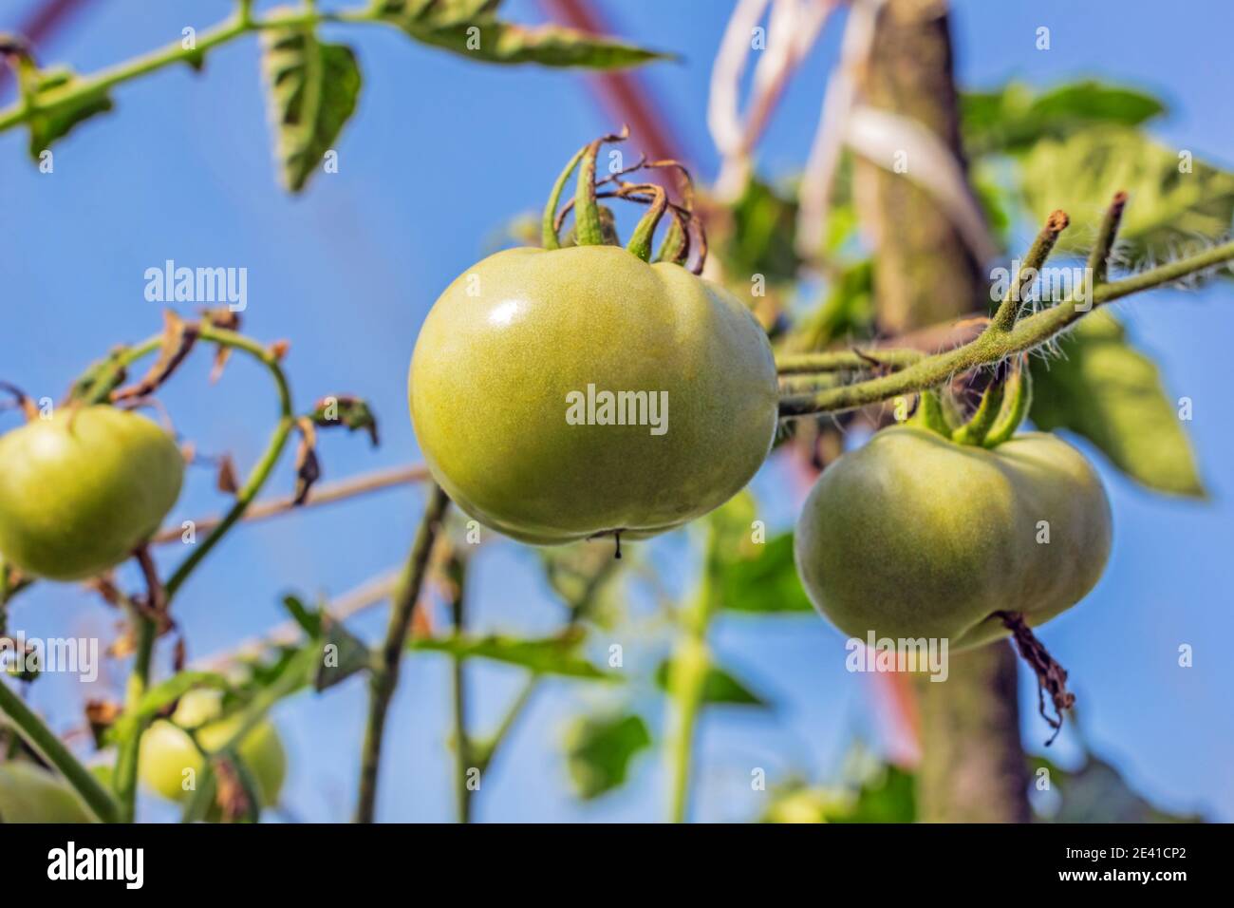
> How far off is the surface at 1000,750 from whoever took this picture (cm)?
57.2 centimetres.
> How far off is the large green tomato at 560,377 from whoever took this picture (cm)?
36.1 centimetres.
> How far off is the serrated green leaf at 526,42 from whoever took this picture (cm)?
48.9 centimetres.
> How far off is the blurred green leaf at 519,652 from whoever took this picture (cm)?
57.0 centimetres.
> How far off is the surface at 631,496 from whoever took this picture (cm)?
37.2 centimetres.
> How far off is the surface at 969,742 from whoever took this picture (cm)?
57.8 centimetres.
